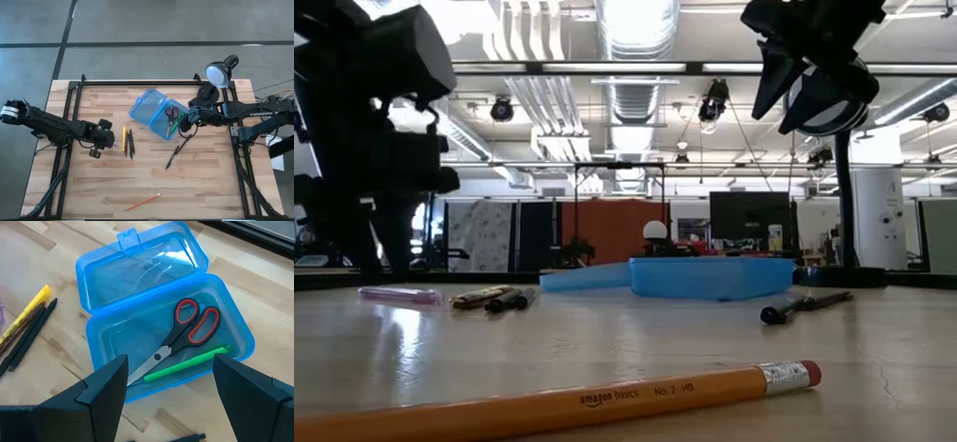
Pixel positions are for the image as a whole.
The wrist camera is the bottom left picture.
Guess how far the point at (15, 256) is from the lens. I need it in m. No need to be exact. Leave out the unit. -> 0.44
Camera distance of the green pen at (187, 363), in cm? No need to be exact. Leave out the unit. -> 29
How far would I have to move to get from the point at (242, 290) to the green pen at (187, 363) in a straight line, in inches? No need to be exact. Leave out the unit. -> 6
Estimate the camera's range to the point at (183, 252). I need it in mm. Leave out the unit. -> 362
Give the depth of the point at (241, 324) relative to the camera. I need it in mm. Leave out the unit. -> 269
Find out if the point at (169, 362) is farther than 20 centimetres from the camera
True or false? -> true
